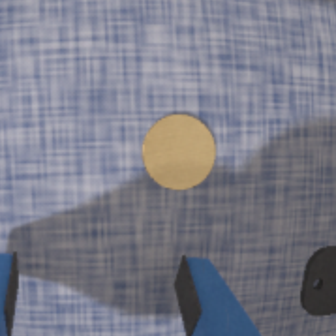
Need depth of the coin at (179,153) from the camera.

0.108 meters

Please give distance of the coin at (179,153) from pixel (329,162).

0.051 meters

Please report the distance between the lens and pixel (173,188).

0.108 meters

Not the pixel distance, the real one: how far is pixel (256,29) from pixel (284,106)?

0.024 meters

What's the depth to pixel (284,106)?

0.115 meters

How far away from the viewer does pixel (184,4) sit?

0.107 meters

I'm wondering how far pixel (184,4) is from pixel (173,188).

0.053 meters

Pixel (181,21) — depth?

0.107 meters

